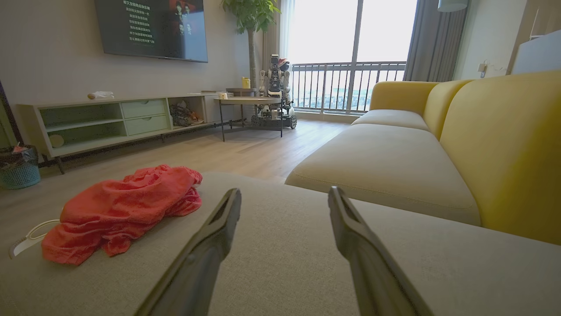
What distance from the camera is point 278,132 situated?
286.7 cm

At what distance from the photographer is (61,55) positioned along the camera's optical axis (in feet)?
5.36

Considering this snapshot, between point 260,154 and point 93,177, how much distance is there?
1.26 m

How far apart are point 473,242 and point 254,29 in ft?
11.31

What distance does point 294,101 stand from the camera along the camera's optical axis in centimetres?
400.9

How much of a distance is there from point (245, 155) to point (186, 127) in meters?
0.93

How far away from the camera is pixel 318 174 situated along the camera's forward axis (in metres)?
0.72

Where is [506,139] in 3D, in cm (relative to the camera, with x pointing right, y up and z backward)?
(58.0, 4.6, -54.1)

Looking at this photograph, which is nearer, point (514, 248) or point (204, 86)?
point (514, 248)

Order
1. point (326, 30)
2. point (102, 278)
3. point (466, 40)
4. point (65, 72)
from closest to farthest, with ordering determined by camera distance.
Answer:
point (102, 278), point (65, 72), point (466, 40), point (326, 30)

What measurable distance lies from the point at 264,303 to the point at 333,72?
3.73 metres

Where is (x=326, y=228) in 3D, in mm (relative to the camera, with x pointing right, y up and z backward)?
(80, -124, -384)

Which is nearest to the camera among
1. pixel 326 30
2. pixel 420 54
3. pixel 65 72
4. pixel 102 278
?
pixel 102 278

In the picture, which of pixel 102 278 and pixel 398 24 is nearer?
pixel 102 278

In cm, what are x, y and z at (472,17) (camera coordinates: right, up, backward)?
(196.5, 143.9, -214.6)

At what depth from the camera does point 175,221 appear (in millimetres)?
405

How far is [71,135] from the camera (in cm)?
184.2

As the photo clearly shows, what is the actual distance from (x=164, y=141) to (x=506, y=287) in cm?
272.6

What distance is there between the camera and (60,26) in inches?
62.57

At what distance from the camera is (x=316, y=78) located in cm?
369.5

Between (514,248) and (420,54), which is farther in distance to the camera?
(420,54)

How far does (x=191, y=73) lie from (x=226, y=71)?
61.1cm

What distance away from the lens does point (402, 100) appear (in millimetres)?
2300
